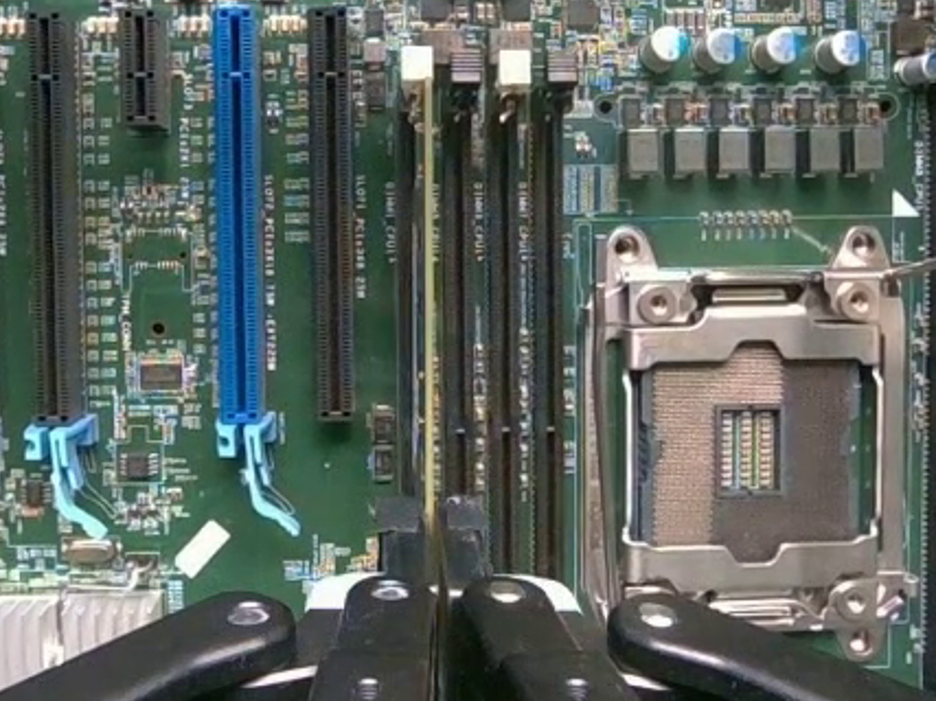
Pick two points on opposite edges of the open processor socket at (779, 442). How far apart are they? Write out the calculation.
Actual span ≈ 7.6 cm
Endpoints: (588, 441), (904, 443)
Apparent span = sqrt((904 - 588)^2 + (443 - 441)^2) = 316 px
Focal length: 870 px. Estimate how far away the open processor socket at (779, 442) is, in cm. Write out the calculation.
Depth = focal length * actual span / apparent span = 870 * 7.6 / 316 = 20.9 cm
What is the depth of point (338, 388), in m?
0.194
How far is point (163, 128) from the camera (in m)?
0.191
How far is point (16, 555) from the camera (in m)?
0.198
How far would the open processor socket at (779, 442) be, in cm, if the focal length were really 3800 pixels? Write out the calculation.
Depth = focal length * actual span / apparent span = 3800 * 7.6 / 316 = 91.4 cm
